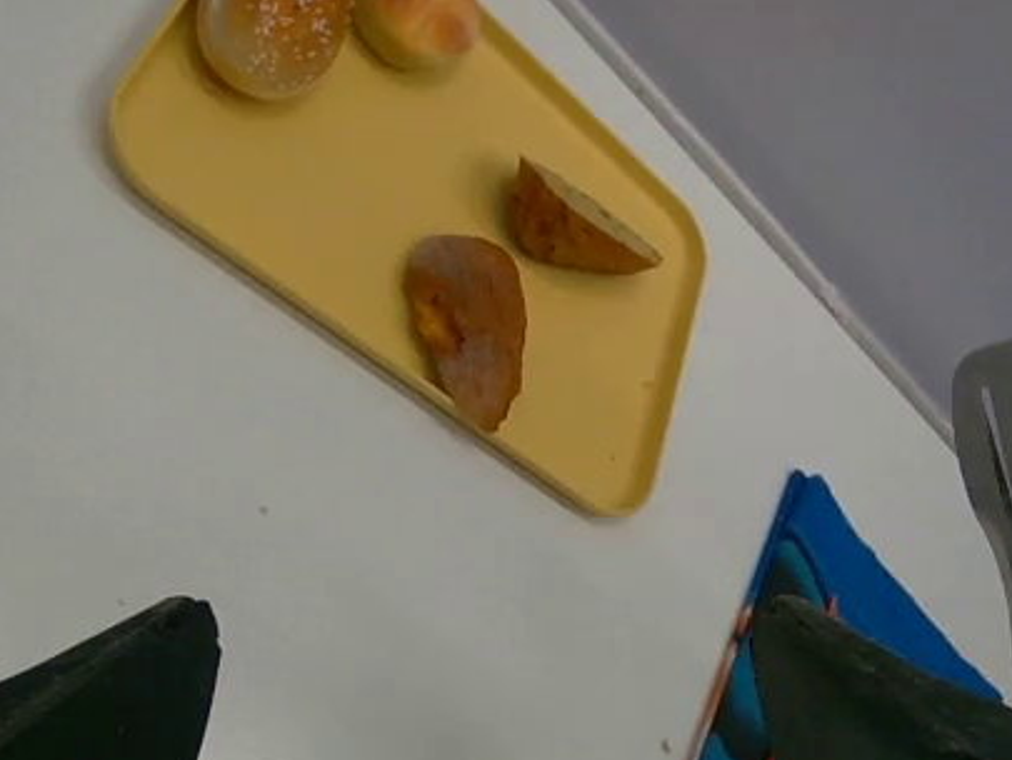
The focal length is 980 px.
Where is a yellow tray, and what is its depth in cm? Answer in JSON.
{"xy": [341, 173], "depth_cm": 43.8}
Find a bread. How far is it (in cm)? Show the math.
Location: (471, 321)
Opposite edges: (464, 236), (464, 421)
Size in pixels = 421 − 236 = 185 px
Actual size ≈ 8.7 cm
Depth = focal length × actual size ÷ size in pixels = 980 × 8.7 ÷ 185 = 46.1 cm
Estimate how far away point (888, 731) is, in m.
0.098
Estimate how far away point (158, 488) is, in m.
0.354
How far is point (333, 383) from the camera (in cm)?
41.3
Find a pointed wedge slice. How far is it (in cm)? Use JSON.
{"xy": [578, 223], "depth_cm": 47.8}
